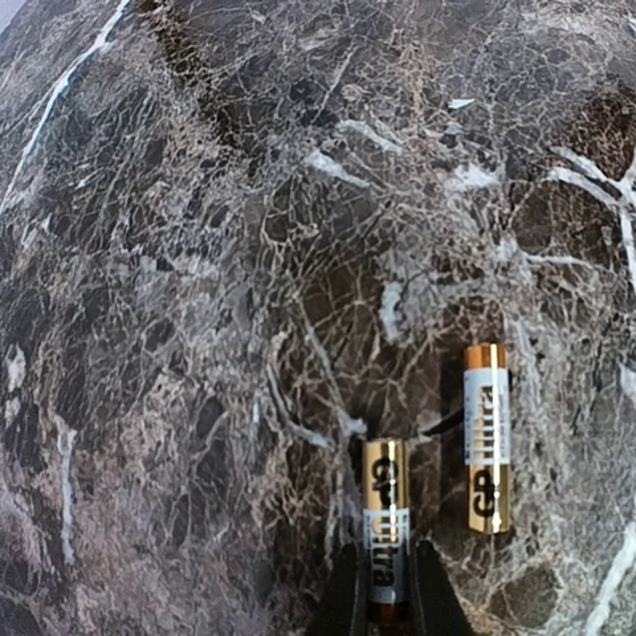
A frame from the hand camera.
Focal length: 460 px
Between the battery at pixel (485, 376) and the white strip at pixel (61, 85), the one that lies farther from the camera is the white strip.
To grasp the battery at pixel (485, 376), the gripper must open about 1 cm.
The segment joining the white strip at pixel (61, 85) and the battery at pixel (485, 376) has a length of 24 cm.
